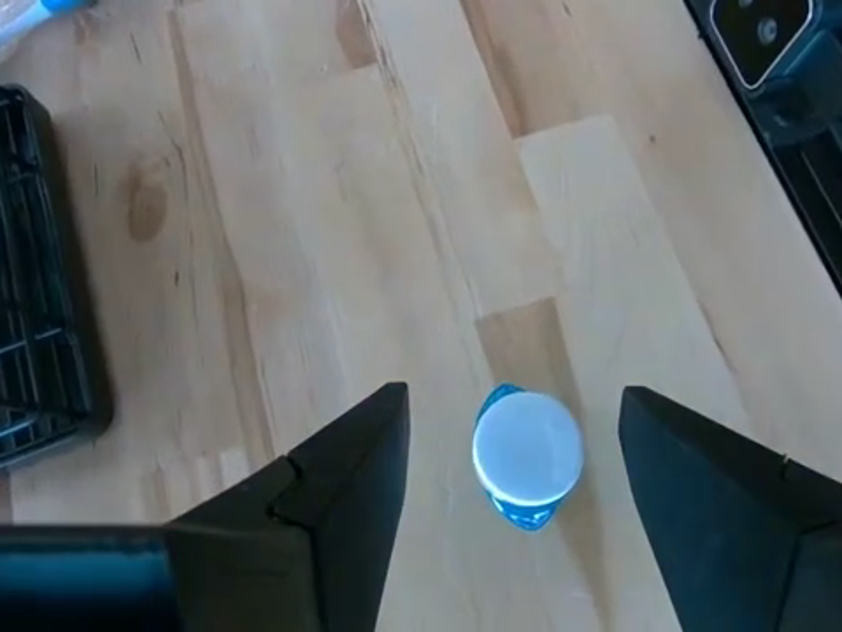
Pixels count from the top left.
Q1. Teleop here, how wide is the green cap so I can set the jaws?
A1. The camera can't see the green cap from here.

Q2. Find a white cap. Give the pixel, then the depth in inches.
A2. (530, 452), 4.4 in

